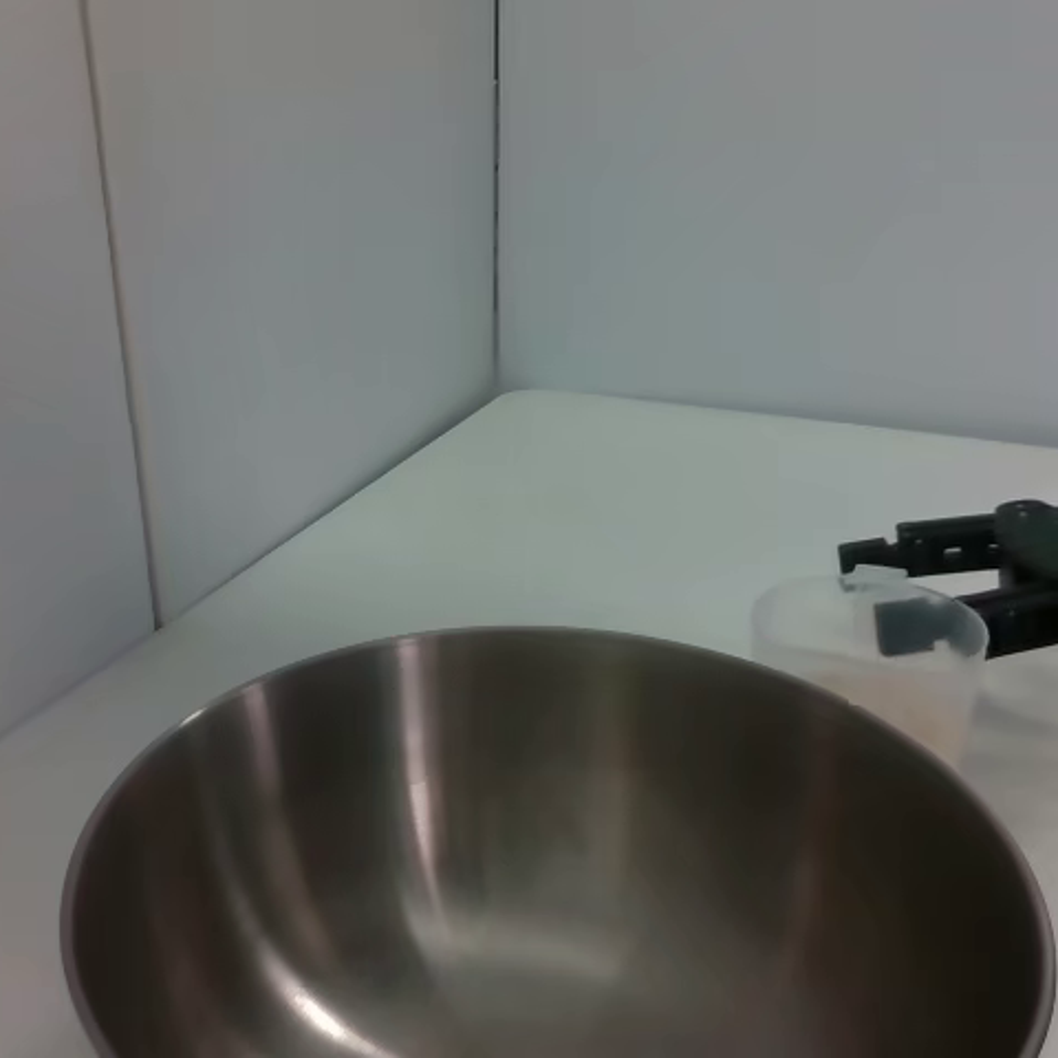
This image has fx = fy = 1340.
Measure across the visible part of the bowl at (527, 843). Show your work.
True span ≈ 22.3 cm
Edge pixels: (80, 843), (1012, 843)
Apparent span = 1012 - 80 = 932 px
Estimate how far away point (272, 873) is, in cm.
39.7
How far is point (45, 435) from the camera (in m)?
0.534
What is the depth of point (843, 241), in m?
0.779
